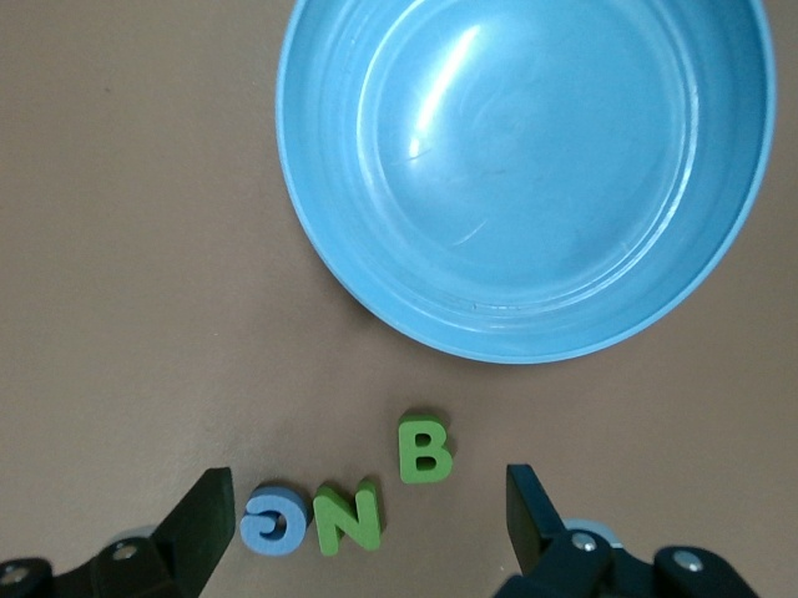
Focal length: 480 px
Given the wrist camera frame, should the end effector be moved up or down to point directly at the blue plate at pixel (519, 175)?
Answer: up
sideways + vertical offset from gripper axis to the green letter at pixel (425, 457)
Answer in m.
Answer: right: 0.023 metres, down: 0.024 metres
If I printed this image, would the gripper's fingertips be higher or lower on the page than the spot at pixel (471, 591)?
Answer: higher
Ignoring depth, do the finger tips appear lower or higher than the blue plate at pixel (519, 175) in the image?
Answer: lower
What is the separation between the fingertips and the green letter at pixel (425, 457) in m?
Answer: approximately 0.075 metres
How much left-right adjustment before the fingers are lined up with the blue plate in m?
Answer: right: 0.063 metres
